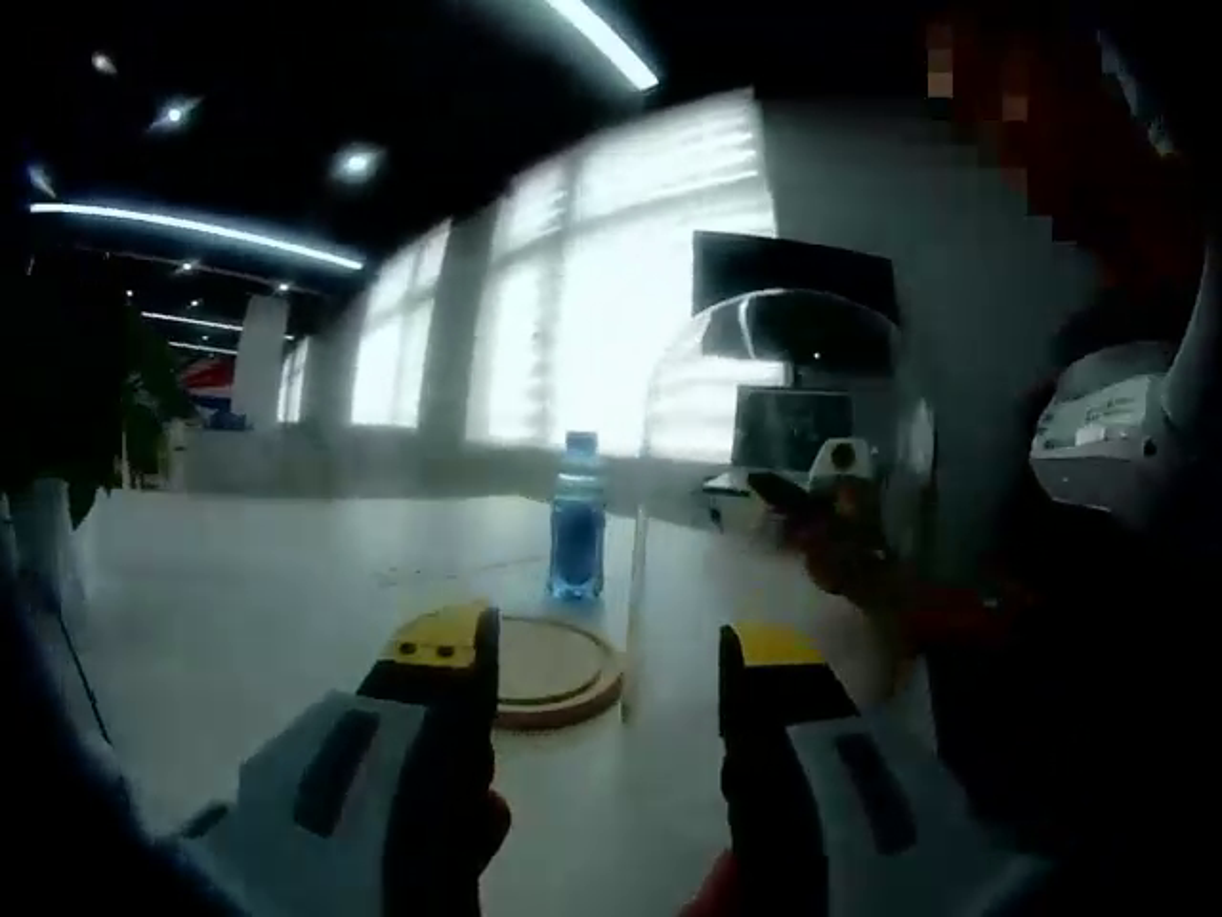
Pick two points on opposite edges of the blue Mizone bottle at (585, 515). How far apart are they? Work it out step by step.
Actual size ~ 6.2 cm
Endpoints: (552, 515), (604, 516)
Size in pixels = sqrt((604 - 552)**2 + (516 - 515)**2) = 52 px
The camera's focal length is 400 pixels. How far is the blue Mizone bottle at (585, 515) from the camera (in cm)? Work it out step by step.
Depth = focal length * actual size / size in pixels = 400 * 6.2 / 52 = 47.7 cm
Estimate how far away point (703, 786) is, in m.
0.166
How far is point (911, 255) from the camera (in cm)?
100.2
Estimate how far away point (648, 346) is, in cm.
163.7
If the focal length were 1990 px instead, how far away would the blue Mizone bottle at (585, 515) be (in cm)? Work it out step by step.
Depth = focal length * actual size / size in pixels = 1990 * 6.2 / 52 = 237.3 cm
